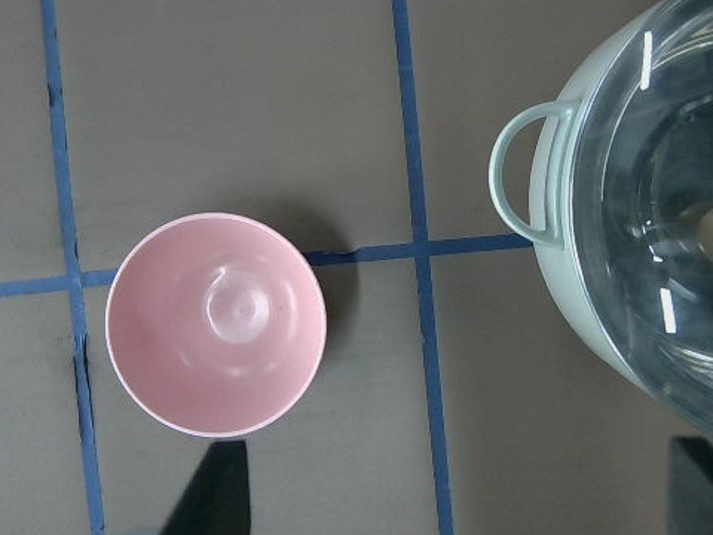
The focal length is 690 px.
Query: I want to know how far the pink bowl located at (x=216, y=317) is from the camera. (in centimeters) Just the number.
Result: 45.9
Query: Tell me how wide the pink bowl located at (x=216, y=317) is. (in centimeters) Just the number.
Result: 13.4
